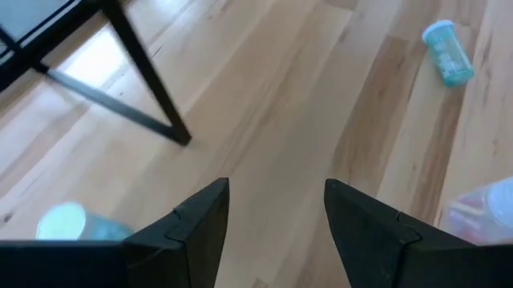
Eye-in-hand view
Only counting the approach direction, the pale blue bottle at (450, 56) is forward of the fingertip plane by 16.7 cm.
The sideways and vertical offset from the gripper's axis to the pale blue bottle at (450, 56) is 17.5 cm right and 5.2 cm up.
